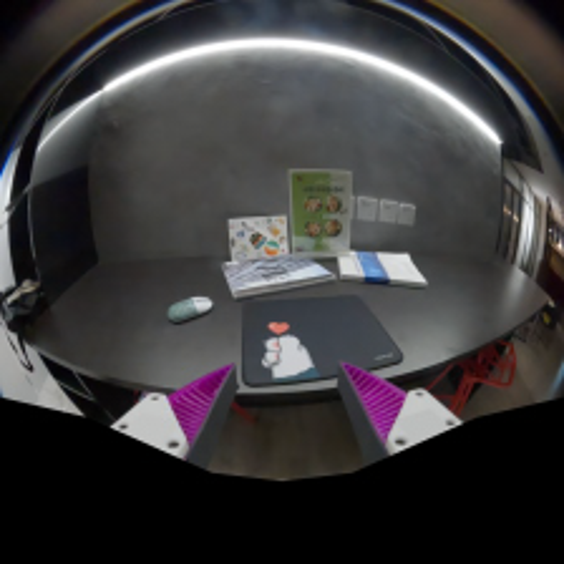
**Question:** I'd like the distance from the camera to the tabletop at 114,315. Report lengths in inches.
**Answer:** roughly 17.3 inches

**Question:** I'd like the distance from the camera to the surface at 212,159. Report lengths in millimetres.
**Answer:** roughly 664 millimetres

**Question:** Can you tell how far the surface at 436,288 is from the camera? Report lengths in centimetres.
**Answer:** roughly 61.3 centimetres

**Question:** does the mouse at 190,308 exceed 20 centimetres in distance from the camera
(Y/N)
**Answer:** Y

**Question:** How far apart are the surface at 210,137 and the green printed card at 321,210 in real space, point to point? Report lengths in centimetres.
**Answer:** roughly 47.7 centimetres

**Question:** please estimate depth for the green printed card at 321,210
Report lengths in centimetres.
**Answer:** roughly 70.8 centimetres

